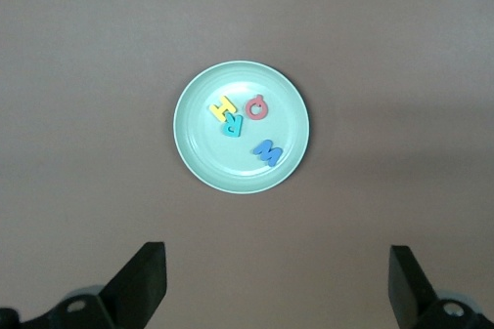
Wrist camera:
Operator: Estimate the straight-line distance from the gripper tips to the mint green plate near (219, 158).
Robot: 43.7 centimetres
